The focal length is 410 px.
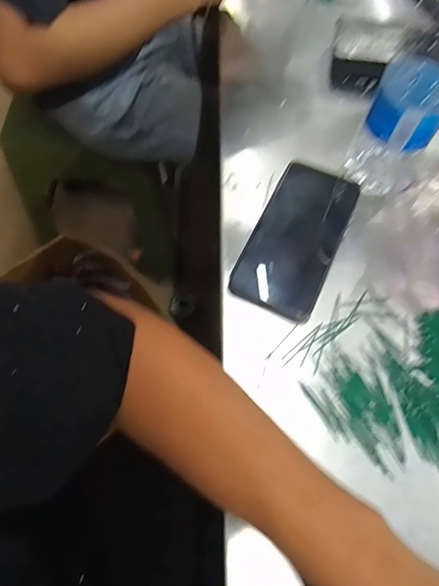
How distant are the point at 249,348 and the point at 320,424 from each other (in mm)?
81

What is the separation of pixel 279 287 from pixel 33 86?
0.390 meters

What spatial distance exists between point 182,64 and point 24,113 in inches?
12.40

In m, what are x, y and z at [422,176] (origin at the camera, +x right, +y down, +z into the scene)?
(0.186, -0.106, 0.373)

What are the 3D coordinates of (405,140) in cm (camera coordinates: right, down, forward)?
(16.0, -13.1, 35.1)

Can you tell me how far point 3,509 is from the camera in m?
0.321

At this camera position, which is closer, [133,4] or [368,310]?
[368,310]

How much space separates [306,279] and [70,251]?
58.9 cm

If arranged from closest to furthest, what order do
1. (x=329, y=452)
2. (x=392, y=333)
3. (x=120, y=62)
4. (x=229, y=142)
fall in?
(x=329, y=452) → (x=392, y=333) → (x=229, y=142) → (x=120, y=62)

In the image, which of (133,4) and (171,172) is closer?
(133,4)

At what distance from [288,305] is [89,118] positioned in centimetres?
53.9

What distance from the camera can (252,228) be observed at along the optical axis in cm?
38.8

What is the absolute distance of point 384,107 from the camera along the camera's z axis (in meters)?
0.353

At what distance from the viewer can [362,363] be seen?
343mm

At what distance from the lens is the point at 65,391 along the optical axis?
35.6 cm

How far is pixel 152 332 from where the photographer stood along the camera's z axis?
0.296m

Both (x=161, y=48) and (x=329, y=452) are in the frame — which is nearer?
(x=329, y=452)

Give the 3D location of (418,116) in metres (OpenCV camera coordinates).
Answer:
(0.163, -0.144, 0.334)

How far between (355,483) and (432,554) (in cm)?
14.8

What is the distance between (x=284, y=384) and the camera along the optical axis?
33.7 cm

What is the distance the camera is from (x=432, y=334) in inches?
13.95

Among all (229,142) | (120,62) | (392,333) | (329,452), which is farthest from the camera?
(120,62)

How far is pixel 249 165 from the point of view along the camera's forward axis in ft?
1.429
